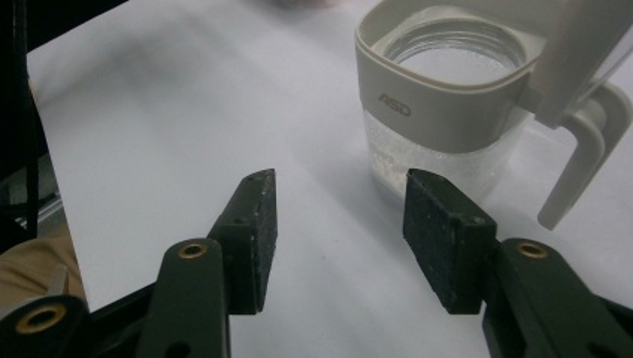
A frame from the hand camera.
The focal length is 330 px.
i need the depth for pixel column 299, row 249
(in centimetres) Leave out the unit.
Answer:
20.3
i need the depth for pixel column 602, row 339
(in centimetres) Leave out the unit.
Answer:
4.8
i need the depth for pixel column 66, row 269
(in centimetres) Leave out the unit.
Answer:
28.1
